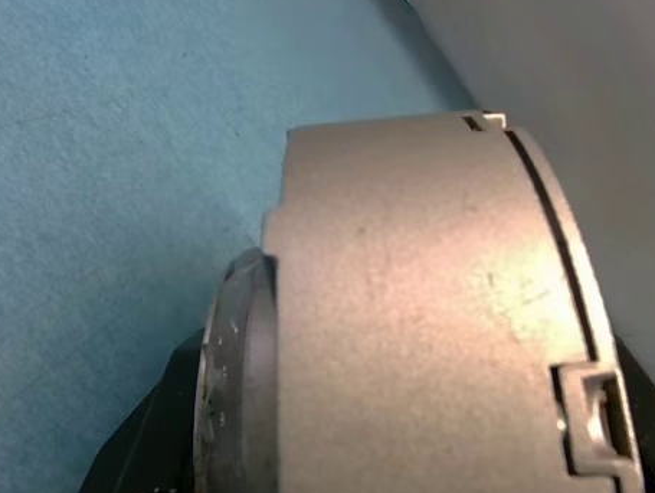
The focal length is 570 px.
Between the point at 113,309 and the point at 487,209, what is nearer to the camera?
the point at 487,209

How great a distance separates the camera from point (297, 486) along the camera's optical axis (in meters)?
0.058

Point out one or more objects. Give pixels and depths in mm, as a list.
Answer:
- small square notch (589,408): 60 mm

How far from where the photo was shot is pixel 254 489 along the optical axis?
6.2 centimetres

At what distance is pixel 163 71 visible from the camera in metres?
0.156

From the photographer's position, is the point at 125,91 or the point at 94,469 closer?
the point at 94,469

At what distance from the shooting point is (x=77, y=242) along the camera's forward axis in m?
0.107

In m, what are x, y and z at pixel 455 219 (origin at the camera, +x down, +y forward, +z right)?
(-0.003, 0.067, 0.015)

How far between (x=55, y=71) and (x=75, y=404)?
7.8 cm

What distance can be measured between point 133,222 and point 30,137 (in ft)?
0.084

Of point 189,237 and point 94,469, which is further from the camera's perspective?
point 189,237

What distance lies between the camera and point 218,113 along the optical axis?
166 mm

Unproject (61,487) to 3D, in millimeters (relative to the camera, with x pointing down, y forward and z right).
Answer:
(34, 78, -37)

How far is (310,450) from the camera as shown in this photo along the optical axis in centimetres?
5.9

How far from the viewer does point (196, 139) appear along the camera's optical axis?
0.152 m

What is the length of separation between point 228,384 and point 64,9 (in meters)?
0.117

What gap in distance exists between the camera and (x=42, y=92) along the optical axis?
0.121 metres
